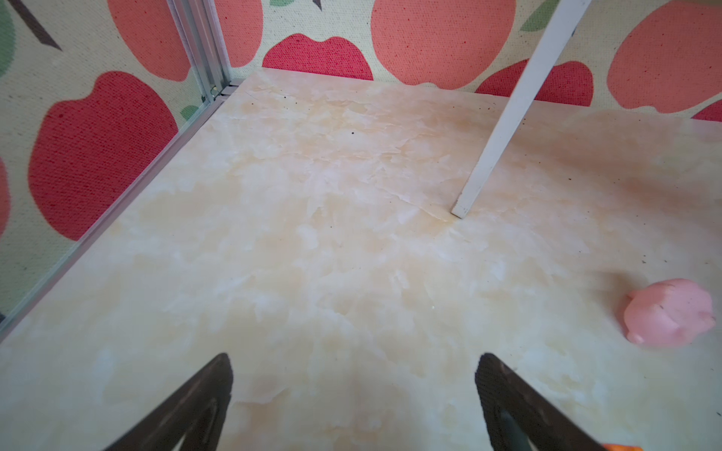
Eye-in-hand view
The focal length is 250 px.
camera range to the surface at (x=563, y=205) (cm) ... 24
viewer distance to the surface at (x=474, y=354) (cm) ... 16
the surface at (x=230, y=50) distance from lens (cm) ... 39
